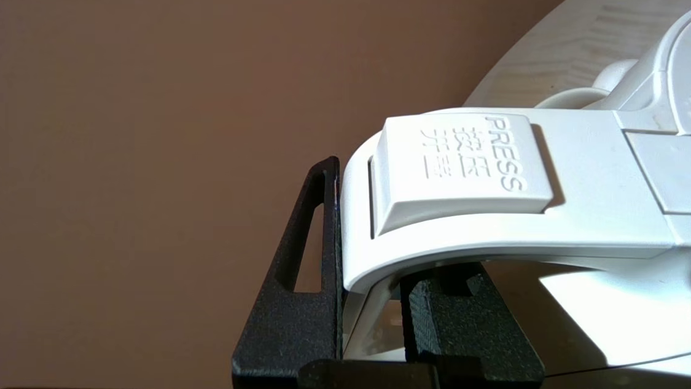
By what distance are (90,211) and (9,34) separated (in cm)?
15.9

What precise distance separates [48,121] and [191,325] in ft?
0.85

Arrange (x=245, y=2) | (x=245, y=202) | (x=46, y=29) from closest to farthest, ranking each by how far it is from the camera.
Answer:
(x=46, y=29) → (x=245, y=2) → (x=245, y=202)

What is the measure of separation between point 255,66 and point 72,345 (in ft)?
1.13

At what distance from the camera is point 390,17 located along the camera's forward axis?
436mm

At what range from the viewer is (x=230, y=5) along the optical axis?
1.189 feet

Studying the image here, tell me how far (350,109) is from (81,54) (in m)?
0.26

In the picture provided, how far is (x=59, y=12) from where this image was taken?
0.31 metres

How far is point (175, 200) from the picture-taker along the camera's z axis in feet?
1.32

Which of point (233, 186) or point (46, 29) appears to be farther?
point (233, 186)

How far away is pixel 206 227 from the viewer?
0.43 meters

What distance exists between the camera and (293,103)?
421mm

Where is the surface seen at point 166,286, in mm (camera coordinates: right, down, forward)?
(-195, 99, 428)

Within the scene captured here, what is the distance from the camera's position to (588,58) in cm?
41.2

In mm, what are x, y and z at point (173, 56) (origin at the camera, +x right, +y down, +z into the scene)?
(-157, -125, 356)

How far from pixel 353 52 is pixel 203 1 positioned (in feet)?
0.52

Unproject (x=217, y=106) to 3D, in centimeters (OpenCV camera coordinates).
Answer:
(-12.6, -8.7, 38.8)

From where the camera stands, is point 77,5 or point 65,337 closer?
point 77,5

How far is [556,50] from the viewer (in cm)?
44.0

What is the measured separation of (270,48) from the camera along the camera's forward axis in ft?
1.28

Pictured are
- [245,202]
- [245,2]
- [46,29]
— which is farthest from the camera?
[245,202]

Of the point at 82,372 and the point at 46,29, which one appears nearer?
the point at 46,29

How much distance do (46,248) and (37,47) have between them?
180mm
